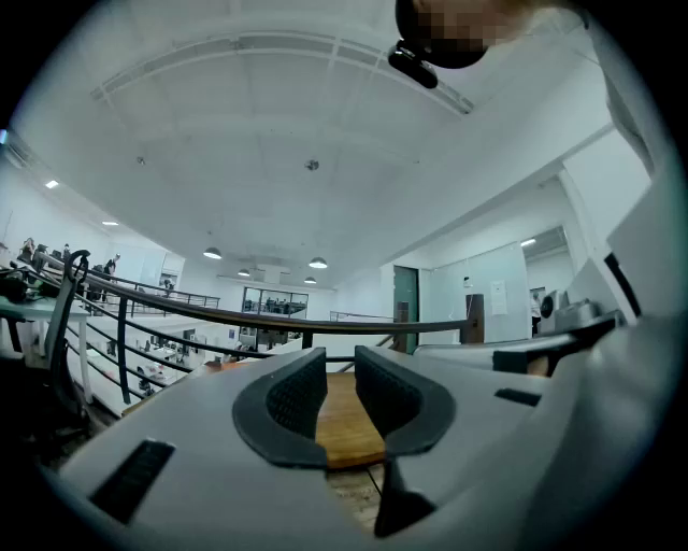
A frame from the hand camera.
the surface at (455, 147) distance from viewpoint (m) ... 1.71
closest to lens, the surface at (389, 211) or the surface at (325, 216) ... surface at (389, 211)
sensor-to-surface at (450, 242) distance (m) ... 3.54
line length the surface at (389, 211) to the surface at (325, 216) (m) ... 1.48
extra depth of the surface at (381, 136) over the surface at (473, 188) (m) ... 0.38
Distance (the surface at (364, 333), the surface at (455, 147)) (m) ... 2.71
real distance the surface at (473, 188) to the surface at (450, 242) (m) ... 2.25
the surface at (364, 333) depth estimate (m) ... 0.97
